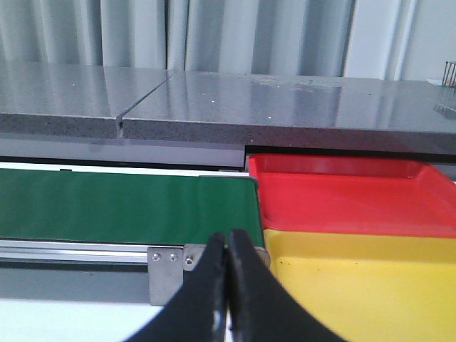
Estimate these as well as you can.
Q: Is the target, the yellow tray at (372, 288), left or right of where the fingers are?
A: right
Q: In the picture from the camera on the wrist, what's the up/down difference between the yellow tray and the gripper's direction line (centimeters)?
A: down by 18.8 cm
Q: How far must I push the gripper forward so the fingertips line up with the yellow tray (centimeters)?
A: 21.1 cm
